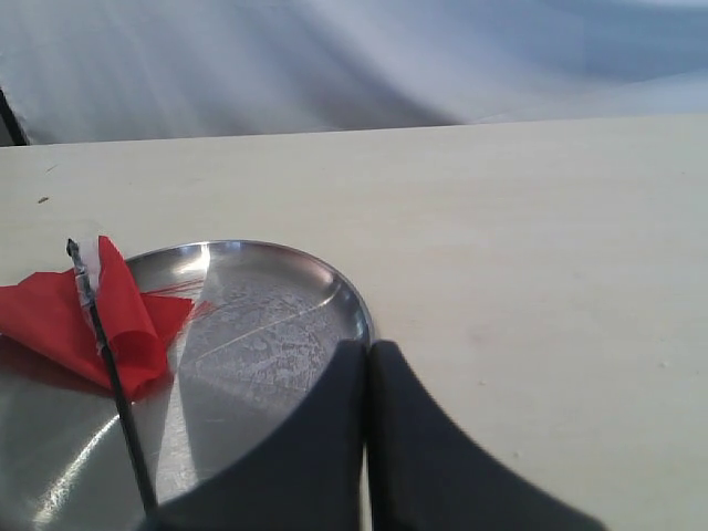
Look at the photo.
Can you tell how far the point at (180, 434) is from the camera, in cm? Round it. 32 cm
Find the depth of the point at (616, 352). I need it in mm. 357 mm
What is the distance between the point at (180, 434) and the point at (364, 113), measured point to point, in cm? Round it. 81 cm
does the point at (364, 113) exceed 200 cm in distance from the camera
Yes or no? no
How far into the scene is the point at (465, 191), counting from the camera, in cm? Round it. 54 cm
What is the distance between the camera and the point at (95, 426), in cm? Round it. 33 cm
